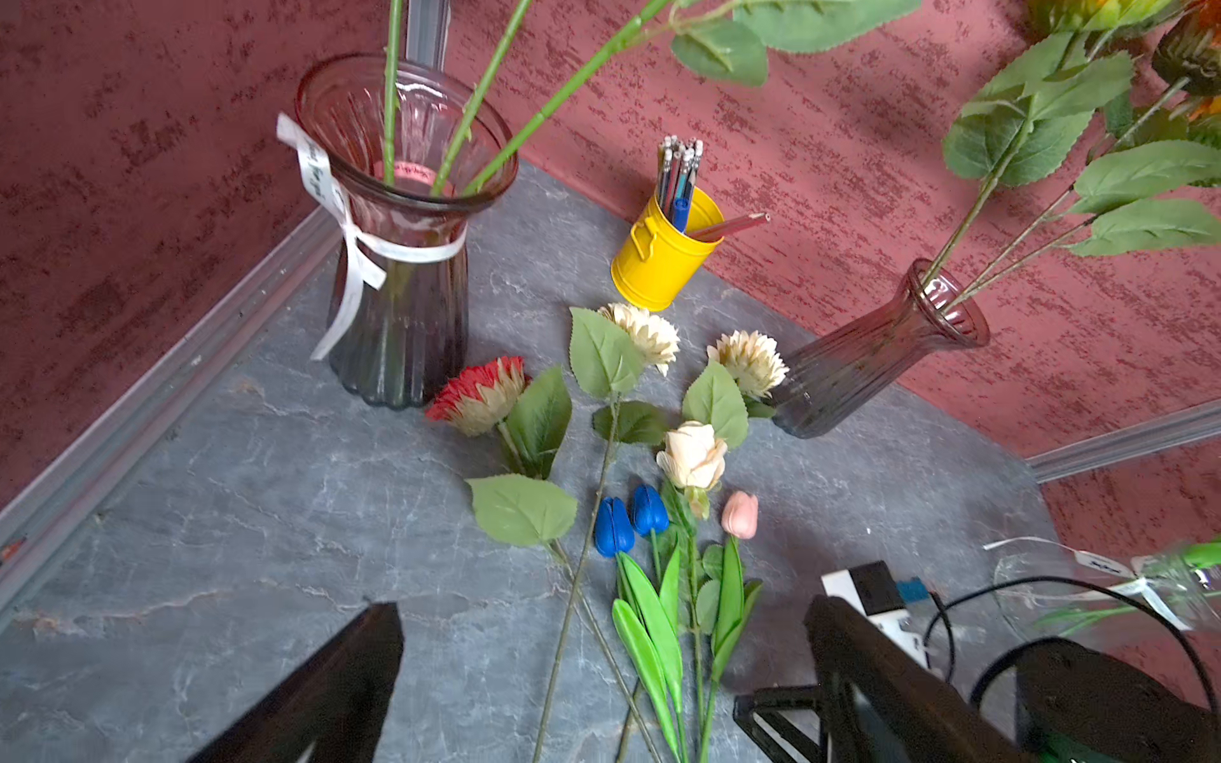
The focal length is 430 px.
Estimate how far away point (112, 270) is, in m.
0.271
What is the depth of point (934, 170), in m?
0.498
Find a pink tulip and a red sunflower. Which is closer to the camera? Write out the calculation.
Pink tulip: pixel (739, 514), depth ≈ 42.3 cm
Red sunflower: pixel (479, 393), depth ≈ 32.5 cm
Comparison: 32.5 < 42.3
Closer to the camera: red sunflower
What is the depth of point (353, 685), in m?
0.079
